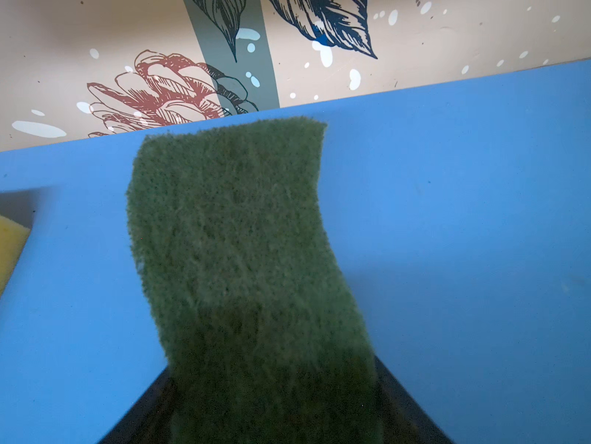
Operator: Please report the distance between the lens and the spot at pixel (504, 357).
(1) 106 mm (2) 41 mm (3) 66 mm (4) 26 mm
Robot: (1)
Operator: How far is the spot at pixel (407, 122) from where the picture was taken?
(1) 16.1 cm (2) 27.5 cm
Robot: (1)
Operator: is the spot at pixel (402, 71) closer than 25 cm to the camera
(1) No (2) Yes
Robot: (1)
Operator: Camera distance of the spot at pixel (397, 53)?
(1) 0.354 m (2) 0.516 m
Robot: (1)
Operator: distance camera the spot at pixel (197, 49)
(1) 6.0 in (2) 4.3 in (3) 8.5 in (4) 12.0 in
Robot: (4)
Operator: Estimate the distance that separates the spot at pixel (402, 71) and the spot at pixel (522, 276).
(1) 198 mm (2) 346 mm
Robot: (2)
